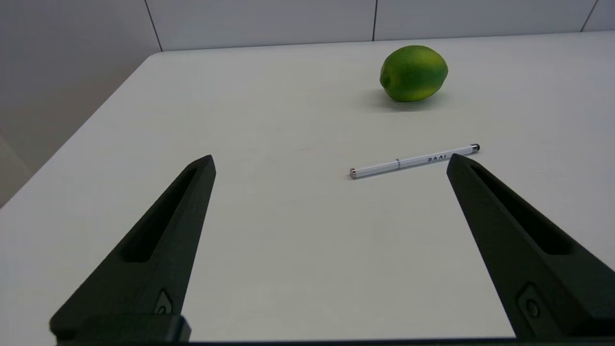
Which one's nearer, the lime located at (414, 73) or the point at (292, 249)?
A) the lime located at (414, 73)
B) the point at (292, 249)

B) the point at (292, 249)

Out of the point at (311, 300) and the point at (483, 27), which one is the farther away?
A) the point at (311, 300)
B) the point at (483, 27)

B) the point at (483, 27)

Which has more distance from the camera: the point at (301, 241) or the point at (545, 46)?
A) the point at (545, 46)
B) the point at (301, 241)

A) the point at (545, 46)

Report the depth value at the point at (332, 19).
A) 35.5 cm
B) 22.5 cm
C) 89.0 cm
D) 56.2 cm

D) 56.2 cm

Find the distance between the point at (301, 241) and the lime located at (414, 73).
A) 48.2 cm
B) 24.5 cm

B) 24.5 cm

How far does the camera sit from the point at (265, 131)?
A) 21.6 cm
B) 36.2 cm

B) 36.2 cm

